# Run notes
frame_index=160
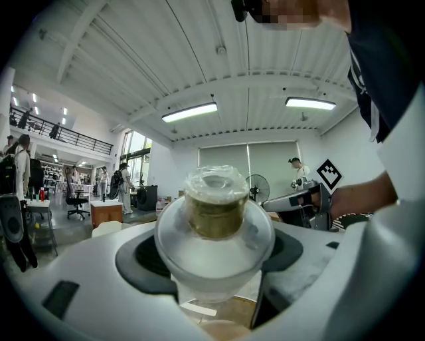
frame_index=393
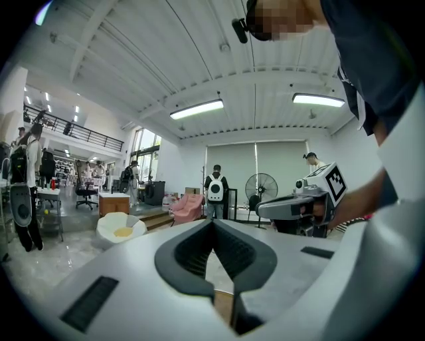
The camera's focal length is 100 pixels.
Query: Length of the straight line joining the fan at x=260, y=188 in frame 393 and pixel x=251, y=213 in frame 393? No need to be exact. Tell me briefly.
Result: 98 cm or so.
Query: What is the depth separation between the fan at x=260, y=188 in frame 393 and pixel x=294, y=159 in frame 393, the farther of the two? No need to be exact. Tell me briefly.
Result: I'd say 48 cm.
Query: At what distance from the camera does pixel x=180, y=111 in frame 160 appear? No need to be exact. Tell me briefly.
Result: I'd estimate 177 cm.
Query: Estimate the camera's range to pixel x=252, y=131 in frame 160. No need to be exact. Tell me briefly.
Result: It's roughly 320 cm from the lens.
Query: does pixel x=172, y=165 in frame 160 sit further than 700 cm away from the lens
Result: No.
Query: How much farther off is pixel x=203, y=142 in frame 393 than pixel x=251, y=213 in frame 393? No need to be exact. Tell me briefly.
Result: Pixel x=203, y=142 in frame 393 sits 99 cm further back.
